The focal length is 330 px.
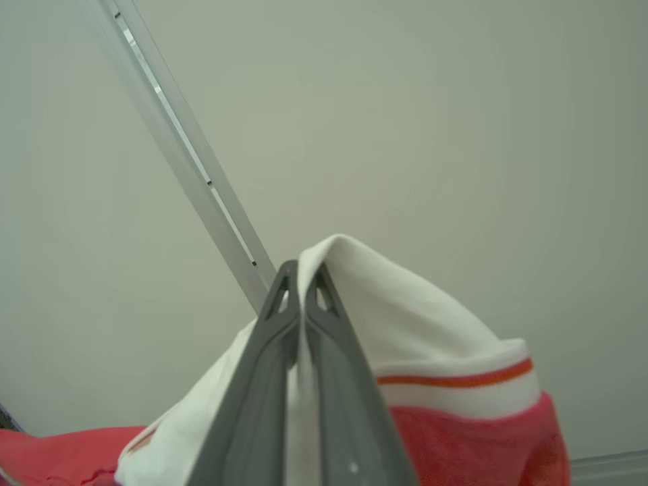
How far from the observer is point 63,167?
0.587 m

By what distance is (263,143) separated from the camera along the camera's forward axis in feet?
1.667

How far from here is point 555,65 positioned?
42.3 cm

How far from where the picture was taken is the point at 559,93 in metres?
0.433

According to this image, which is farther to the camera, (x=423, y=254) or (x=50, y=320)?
(x=50, y=320)

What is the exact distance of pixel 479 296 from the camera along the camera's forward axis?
0.539 m

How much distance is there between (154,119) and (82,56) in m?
0.161

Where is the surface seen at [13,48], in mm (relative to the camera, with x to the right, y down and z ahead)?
(-549, -347, 517)

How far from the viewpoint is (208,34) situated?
46.5 centimetres

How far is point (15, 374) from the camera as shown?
2.840 ft

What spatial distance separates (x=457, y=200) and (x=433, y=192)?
3.7 cm

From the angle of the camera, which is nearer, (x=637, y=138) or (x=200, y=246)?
(x=637, y=138)

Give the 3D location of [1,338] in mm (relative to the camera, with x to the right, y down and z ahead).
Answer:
(-896, 267, 818)

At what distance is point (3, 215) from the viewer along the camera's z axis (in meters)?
0.657

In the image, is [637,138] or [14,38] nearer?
[637,138]

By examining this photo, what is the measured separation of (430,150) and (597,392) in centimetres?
48.2

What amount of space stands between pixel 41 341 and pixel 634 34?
1.242 m

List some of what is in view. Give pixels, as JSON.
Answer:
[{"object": "white sleeve", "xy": [433, 344]}]
